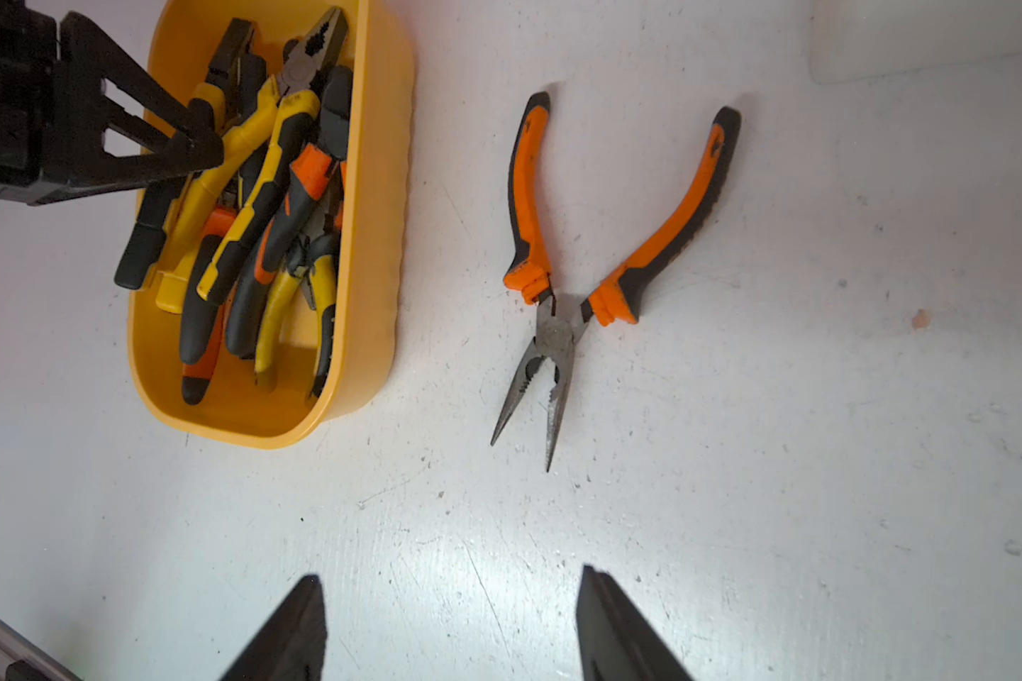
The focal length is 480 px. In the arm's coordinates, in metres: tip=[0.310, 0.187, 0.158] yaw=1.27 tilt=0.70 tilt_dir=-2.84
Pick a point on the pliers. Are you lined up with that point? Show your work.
Pliers: pixel (273, 199)
Going straight down, the gripper lands at: (602, 470)
Gap right in the picture ≈ -0.164 m
Gap up in the picture ≈ 0.131 m
Picture right, in the arm's axes = (cos(yaw), sin(yaw)) = (cos(1.27), sin(1.27)) = (0.296, 0.955)
Picture up, in the arm's axes = (-sin(yaw), cos(yaw)) = (-0.955, 0.296)
Move = gap right · picture right + gap up · picture up = -0.164 · (0.296, 0.955) + 0.131 · (-0.955, 0.296) = (-0.174, -0.118) m
New position = tip + move = (0.310, 0.187) + (-0.174, -0.118) = (0.136, 0.069) m
Length of the move = √((-0.174)² + (-0.118)²) = 0.210 m
Lined up (within 0.02 m)? 0.210 ≥ 0.02, so no
